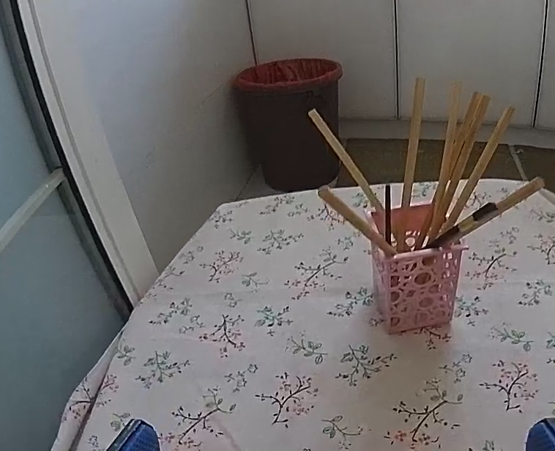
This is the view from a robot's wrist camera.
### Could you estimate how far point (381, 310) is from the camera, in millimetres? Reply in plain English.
From the viewpoint of this photo, point (381, 310) is 442 millimetres away.

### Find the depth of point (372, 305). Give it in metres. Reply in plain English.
Relative to the camera, point (372, 305) sits at a depth of 0.461 metres.

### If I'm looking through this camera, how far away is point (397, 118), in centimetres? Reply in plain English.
Seen from the camera, point (397, 118) lies at a depth of 127.3 centimetres.

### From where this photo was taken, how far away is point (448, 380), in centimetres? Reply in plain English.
The estimated depth of point (448, 380) from the camera is 36.6 centimetres.

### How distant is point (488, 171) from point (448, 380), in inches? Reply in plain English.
A straight line from point (448, 380) to point (488, 171) would be 36.3 inches long.

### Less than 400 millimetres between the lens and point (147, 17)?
nope

